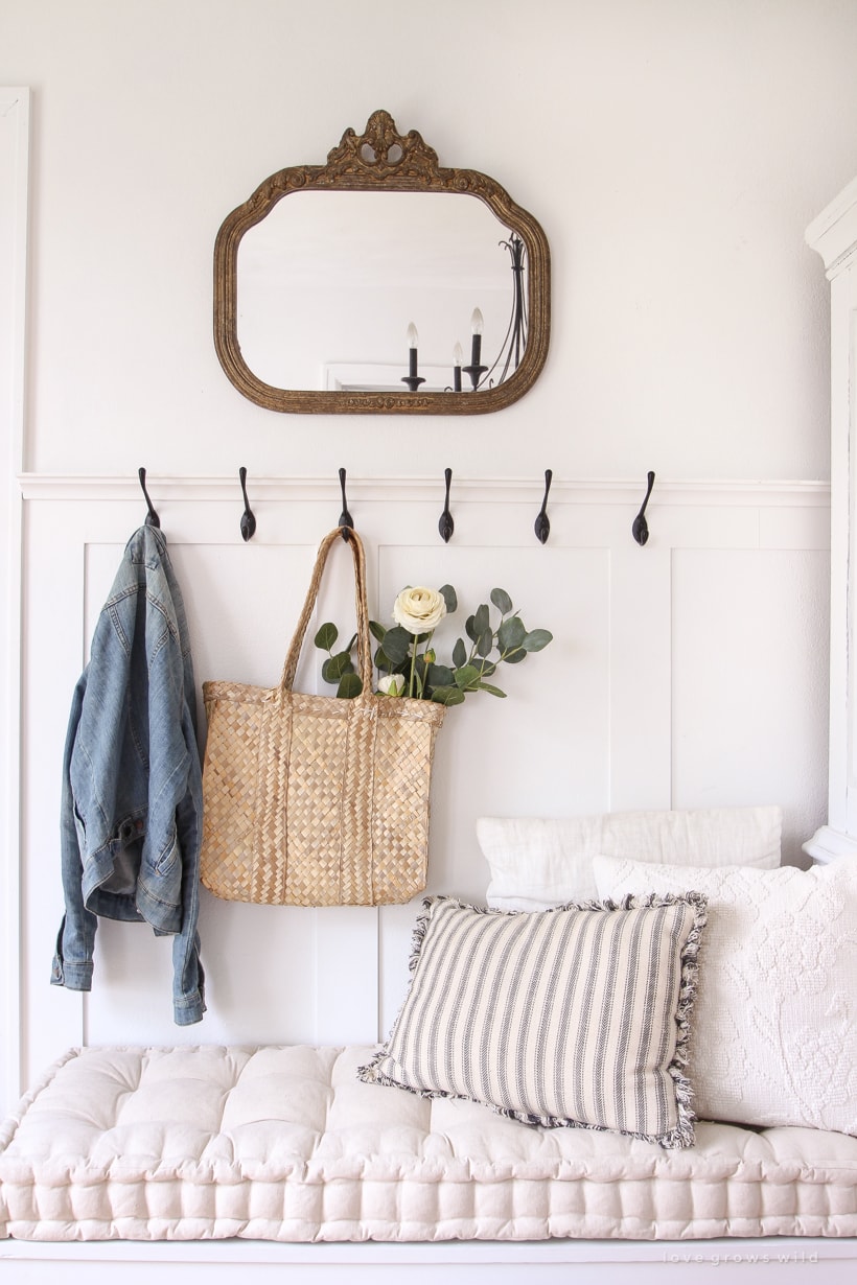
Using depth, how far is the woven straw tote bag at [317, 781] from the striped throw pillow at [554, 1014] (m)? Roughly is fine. 0.6 m
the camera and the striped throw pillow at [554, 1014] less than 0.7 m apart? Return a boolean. False
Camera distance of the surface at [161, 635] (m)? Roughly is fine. 1.9 m
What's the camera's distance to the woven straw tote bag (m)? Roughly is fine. 2.0 m
